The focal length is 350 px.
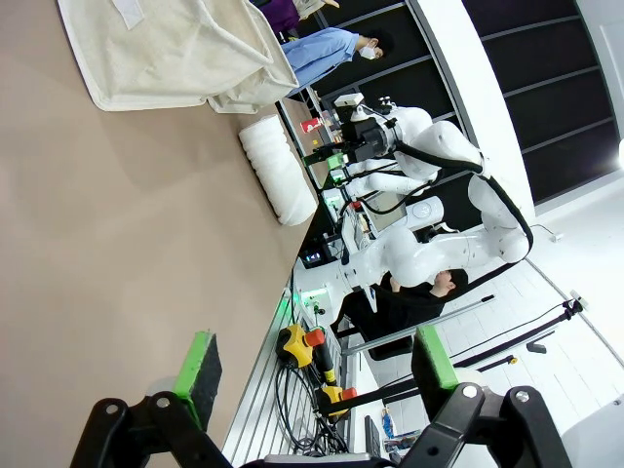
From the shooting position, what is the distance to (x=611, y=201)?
3232 millimetres

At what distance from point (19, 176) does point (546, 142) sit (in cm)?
478.8

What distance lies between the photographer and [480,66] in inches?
136.18

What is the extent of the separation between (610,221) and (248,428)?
14.092 feet

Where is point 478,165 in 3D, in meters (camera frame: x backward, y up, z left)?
(-0.704, 0.163, -0.364)

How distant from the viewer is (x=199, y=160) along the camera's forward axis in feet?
1.494

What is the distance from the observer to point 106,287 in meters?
0.232

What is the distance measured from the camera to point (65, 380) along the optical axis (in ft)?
0.544

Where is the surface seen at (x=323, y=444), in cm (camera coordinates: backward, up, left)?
(-76.5, -49.9, -2.8)

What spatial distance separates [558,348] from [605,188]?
2.769 m

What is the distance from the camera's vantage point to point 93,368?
0.191m

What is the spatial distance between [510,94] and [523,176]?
102.0 centimetres

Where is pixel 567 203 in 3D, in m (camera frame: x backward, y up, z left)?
(-3.754, 0.474, -3.348)

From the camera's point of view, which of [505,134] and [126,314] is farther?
[505,134]

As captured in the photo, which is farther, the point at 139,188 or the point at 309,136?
the point at 309,136

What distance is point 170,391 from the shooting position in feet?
0.330

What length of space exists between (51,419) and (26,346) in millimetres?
44

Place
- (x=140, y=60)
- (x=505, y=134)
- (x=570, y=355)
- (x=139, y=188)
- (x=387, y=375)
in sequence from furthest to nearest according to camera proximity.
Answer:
(x=505, y=134) → (x=387, y=375) → (x=570, y=355) → (x=139, y=188) → (x=140, y=60)

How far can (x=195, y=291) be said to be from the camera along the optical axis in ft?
1.125

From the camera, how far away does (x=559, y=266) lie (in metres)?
2.998

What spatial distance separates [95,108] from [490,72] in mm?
4330

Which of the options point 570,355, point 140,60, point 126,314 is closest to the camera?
point 126,314

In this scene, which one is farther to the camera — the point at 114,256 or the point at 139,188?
the point at 139,188
